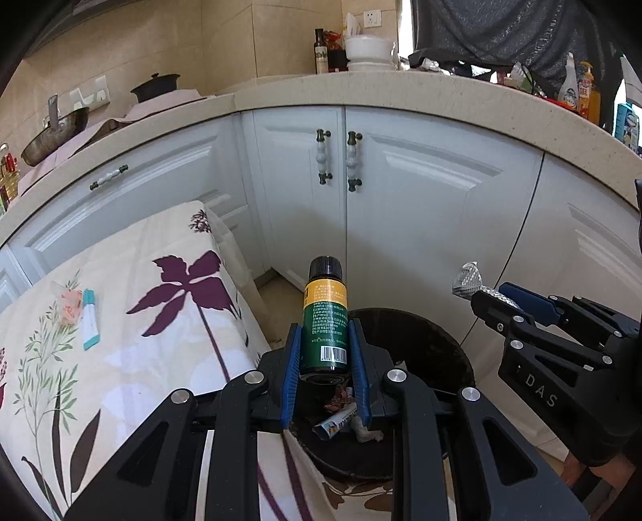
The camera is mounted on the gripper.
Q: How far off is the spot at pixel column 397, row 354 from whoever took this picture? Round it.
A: About 0.41 meters
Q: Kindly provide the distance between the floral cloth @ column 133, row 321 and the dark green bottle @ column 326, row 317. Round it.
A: About 0.19 meters
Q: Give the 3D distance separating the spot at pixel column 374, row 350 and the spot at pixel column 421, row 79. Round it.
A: About 0.33 meters
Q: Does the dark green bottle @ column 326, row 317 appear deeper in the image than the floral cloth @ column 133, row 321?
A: No
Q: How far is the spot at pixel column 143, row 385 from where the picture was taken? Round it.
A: About 0.13 meters
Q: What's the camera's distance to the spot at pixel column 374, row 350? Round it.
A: About 0.10 meters
